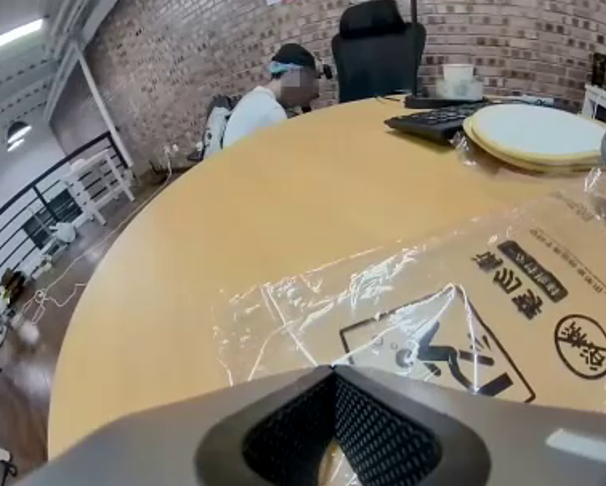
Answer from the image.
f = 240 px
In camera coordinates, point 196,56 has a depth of 75.7 in.
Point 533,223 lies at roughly 5.4 in from the camera.
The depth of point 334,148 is 13.7 in.
